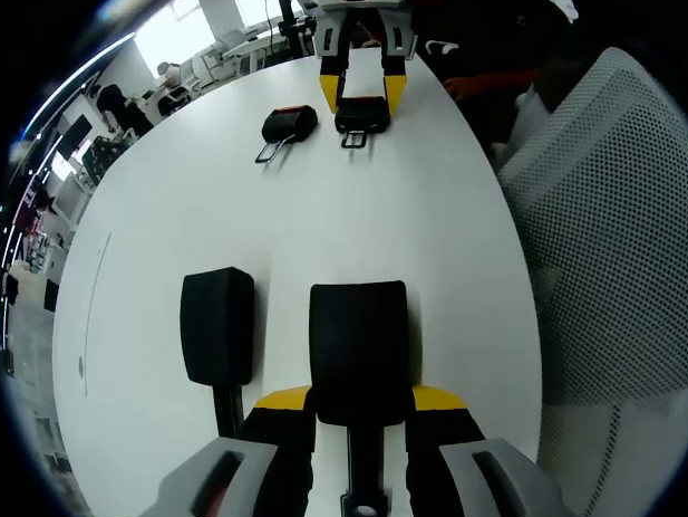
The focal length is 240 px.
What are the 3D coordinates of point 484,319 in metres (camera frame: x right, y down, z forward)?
(0.086, 0.037, 0.123)

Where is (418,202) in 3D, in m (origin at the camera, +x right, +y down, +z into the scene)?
(0.054, -0.041, 0.164)

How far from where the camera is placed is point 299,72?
0.323 meters

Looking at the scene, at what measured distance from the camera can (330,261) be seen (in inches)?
6.14

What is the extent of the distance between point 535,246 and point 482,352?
0.103 meters

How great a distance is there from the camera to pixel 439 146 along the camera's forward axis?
185 mm

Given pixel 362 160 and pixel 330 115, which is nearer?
pixel 362 160

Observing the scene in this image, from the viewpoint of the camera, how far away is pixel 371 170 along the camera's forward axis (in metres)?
0.184

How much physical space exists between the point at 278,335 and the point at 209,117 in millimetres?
395

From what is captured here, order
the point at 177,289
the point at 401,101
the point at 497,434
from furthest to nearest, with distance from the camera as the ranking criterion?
the point at 401,101 → the point at 177,289 → the point at 497,434

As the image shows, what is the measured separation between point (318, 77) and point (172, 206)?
0.929 feet

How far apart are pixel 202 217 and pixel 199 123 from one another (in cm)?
26.2

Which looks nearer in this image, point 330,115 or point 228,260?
point 228,260

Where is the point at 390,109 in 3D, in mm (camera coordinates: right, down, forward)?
(46, -155, 207)

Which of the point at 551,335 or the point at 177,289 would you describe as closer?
the point at 551,335

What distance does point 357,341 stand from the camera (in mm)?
102

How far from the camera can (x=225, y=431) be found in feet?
0.353

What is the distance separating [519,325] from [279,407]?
5.65 inches

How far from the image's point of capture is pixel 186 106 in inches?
16.00

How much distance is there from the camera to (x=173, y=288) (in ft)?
0.566

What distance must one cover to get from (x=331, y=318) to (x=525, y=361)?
125mm

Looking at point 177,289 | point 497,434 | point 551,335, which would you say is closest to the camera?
point 497,434

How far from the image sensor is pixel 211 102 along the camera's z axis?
355 millimetres
